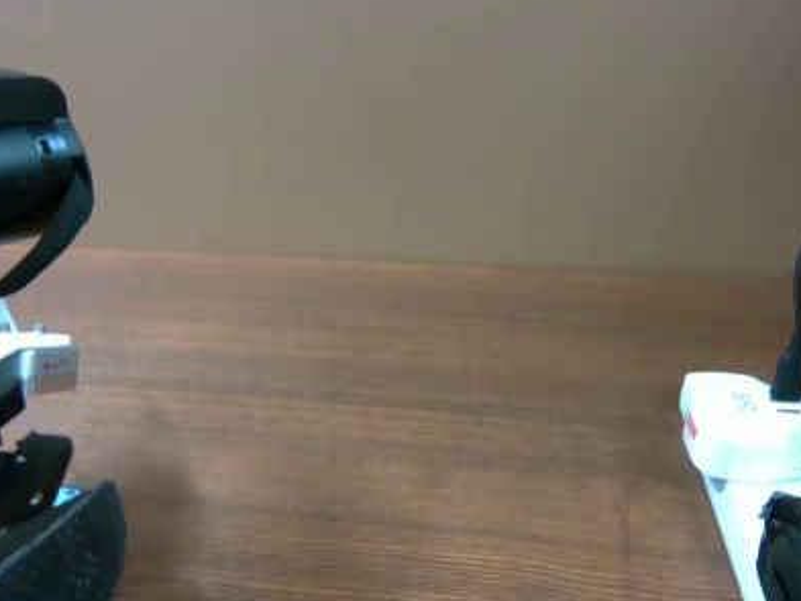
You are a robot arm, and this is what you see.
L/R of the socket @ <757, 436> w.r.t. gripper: right
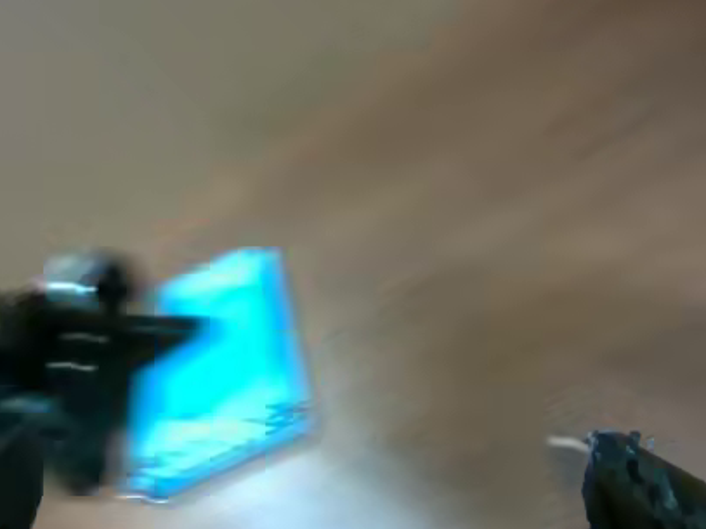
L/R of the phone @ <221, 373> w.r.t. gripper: left
